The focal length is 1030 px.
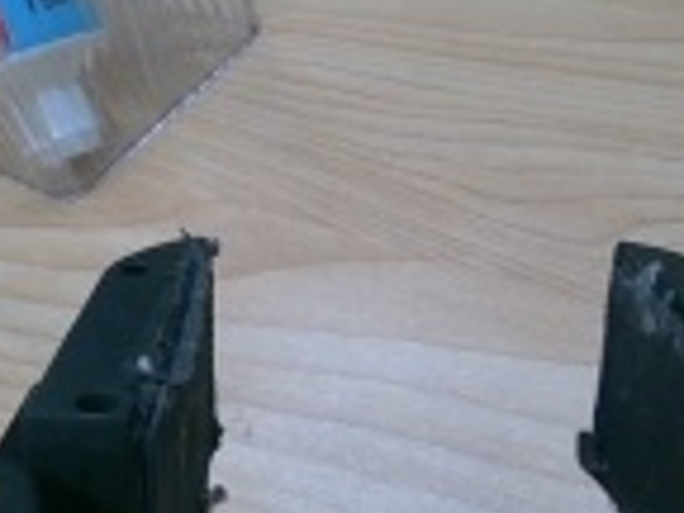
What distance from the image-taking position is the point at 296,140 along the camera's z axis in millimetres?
260

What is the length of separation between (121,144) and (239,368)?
79 mm

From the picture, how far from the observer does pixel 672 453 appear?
0.090 m

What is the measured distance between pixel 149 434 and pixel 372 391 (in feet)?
0.431

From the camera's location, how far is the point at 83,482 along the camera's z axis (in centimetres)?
7.5

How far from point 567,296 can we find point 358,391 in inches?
1.87

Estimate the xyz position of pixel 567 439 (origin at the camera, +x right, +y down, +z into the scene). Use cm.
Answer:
(4.2, 3.4, 19.1)

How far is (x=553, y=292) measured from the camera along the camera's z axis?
21.5 centimetres

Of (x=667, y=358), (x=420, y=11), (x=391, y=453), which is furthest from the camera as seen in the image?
(x=420, y=11)

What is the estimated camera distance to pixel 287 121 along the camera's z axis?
0.265m

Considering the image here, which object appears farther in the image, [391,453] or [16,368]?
[16,368]

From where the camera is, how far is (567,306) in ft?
0.694

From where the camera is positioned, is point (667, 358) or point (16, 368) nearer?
point (667, 358)

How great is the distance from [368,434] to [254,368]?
3.0 centimetres

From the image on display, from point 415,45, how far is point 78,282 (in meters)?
0.109

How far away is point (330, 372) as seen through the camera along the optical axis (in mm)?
210

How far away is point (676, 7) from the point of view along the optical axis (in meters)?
0.271

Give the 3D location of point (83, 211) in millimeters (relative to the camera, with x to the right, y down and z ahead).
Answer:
(-64, -11, 255)

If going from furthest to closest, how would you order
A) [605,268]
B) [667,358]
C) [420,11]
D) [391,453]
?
[420,11], [605,268], [391,453], [667,358]

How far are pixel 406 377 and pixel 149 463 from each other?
0.439ft

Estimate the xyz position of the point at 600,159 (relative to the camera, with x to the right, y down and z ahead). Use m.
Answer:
(0.059, -0.022, 0.238)

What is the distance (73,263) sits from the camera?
0.243m
